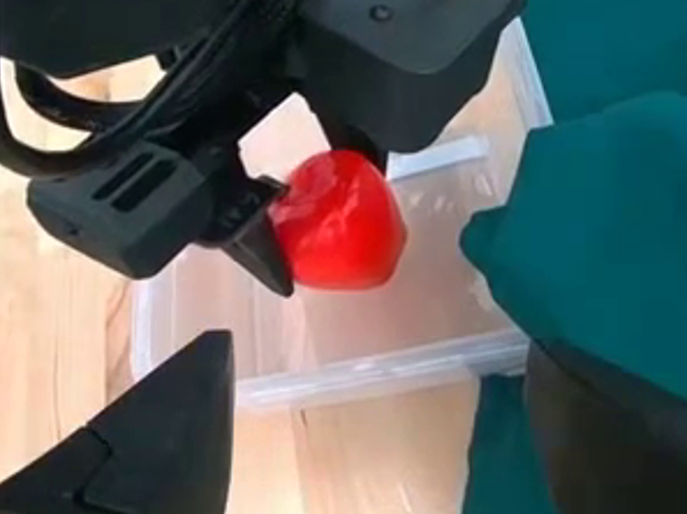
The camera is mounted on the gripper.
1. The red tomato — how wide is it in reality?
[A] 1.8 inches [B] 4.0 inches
A
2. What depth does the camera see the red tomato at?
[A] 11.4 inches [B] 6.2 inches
A
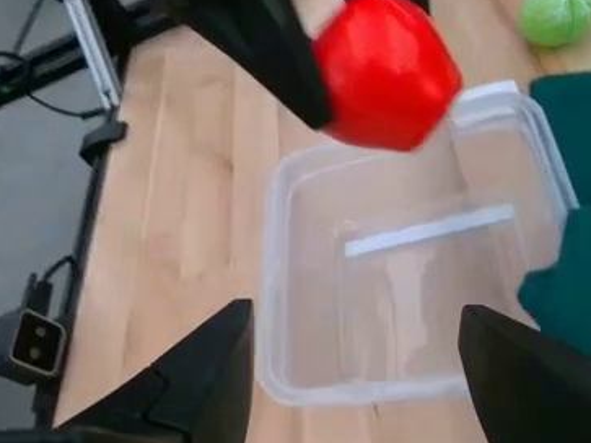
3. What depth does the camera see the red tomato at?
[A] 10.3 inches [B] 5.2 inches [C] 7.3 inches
C
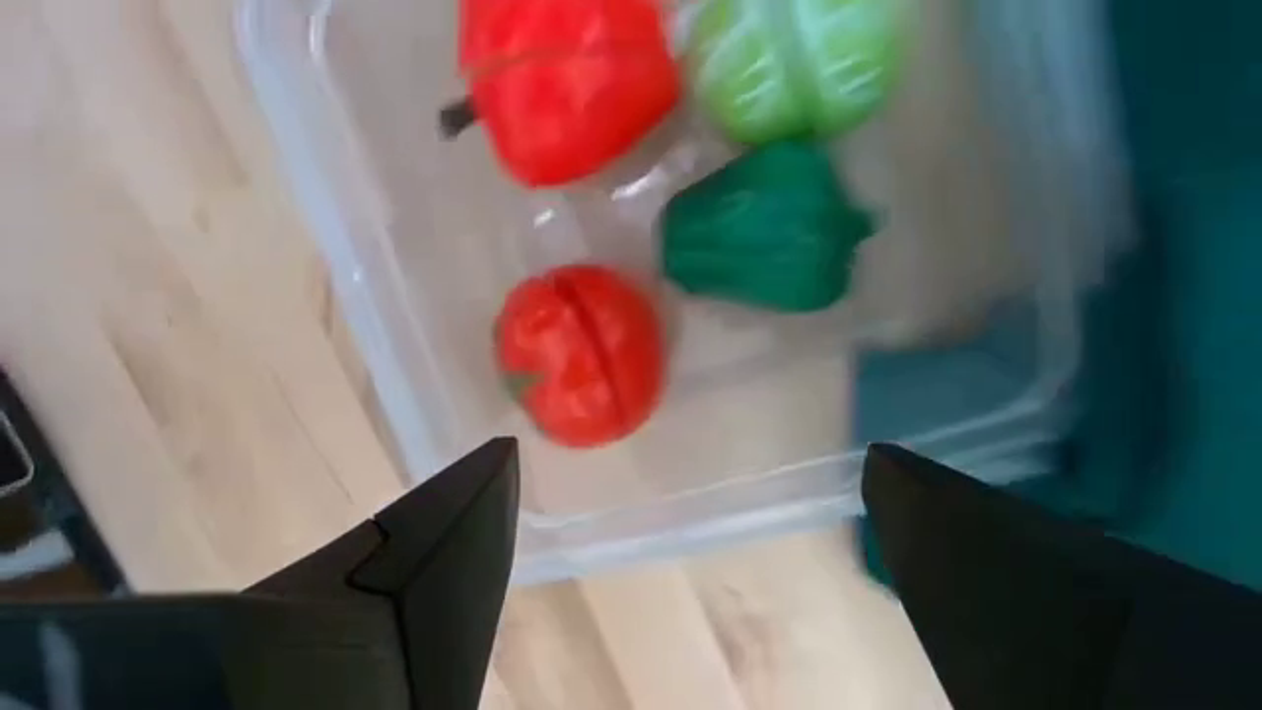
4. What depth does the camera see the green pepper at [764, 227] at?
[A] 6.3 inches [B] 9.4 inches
A
